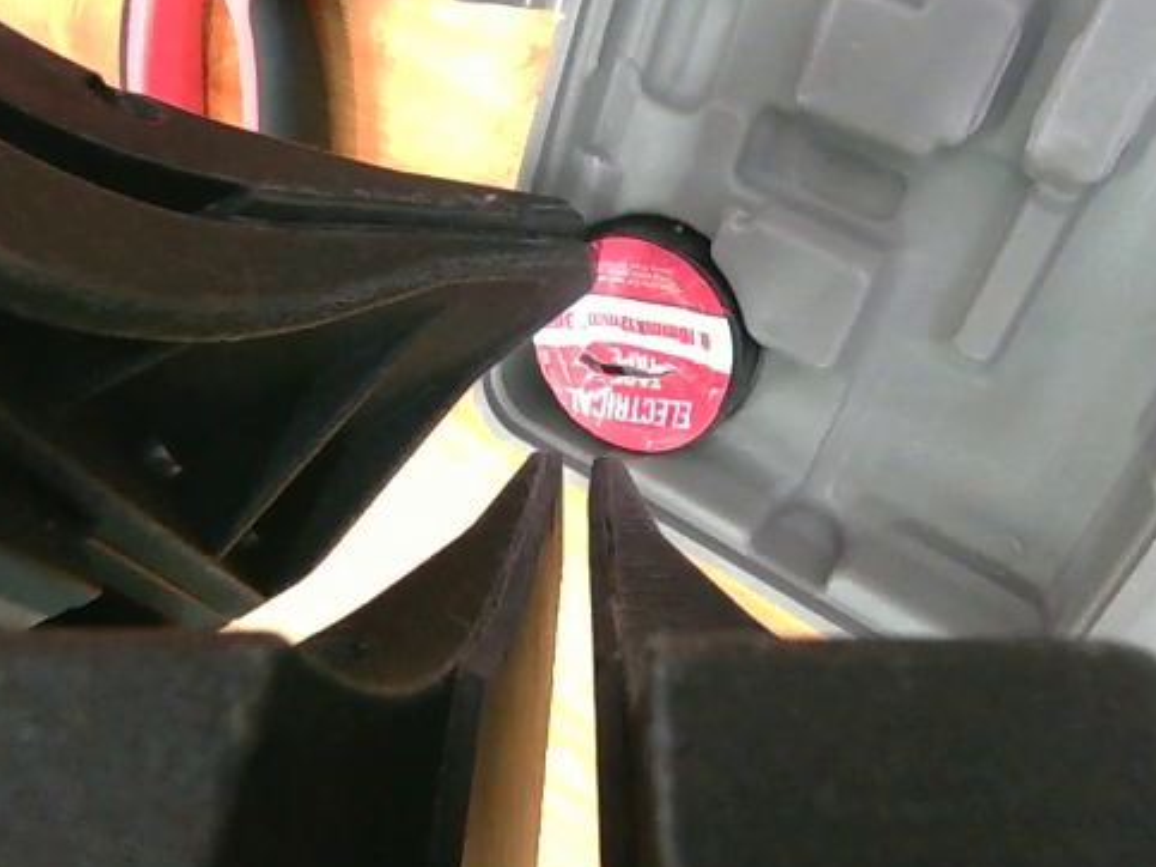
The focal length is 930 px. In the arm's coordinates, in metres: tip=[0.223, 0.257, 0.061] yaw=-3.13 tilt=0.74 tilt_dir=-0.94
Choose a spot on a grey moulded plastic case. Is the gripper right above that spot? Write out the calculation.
Grey moulded plastic case: pixel (1001, 77)
Going straight down, the gripper lands at: (651, 424)
Gap right in the image ≈ 0.054 m
Gap up in the image ≈ 0.062 m
Image right, in the arm's axes = (cos(yaw), sin(yaw)) = (cos(-3.13), sin(-3.13)) = (-1.000, -0.012)
Image up, in the arm's axes = (-sin(yaw), cos(yaw)) = (0.012, -1.000)
Move = gap right × image right + gap up × image up = 0.054 × (-1.000, -0.012) + 0.062 × (0.012, -1.000) = (-0.053, -0.063) m
Target = tip + move = (0.223, 0.257) + (-0.053, -0.063) = (0.170, 0.194) m
Distance to move = √((-0.053)² + (-0.063)²) = 0.082 m
Lined up (within 0.02 m)? 0.082 ≥ 0.02, so no
